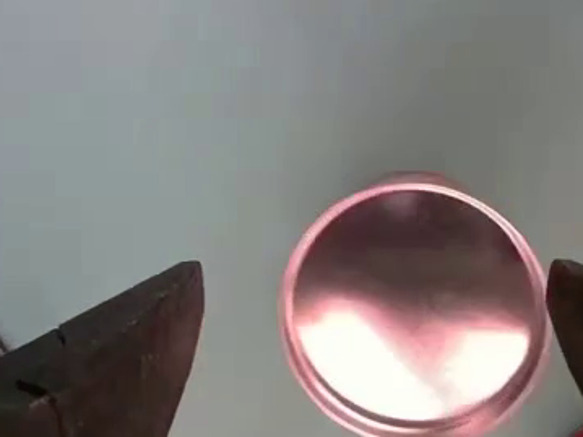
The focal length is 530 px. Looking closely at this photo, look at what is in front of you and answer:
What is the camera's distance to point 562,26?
0.670 feet

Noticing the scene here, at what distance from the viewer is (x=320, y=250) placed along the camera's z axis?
14.3 cm

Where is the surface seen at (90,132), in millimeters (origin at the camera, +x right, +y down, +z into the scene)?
(-97, -42, 264)

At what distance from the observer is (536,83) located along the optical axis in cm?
20.9

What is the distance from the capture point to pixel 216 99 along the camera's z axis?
245mm

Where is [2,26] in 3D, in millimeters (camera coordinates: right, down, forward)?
(-142, -95, 270)

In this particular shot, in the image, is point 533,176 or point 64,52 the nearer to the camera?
point 533,176

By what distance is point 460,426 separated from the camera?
0.140 m

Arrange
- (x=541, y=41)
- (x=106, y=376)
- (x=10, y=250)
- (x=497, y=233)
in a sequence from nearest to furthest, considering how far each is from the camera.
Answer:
(x=106, y=376) < (x=497, y=233) < (x=541, y=41) < (x=10, y=250)

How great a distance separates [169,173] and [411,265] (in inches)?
5.95

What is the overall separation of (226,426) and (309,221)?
108 millimetres

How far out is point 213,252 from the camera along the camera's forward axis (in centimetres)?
25.3

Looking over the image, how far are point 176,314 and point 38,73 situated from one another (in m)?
0.221

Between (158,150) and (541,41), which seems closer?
(541,41)

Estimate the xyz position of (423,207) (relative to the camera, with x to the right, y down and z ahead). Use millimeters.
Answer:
(34, -3, 134)

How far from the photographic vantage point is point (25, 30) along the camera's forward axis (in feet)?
0.877

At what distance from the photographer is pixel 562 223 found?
21.2 centimetres

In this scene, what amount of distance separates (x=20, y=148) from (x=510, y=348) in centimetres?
24.7

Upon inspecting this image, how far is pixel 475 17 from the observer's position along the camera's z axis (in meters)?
0.213

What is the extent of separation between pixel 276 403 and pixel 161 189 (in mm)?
115

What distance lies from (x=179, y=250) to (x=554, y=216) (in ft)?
0.556

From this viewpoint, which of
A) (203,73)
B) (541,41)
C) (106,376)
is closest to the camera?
(106,376)

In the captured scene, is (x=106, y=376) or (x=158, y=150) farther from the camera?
(x=158, y=150)
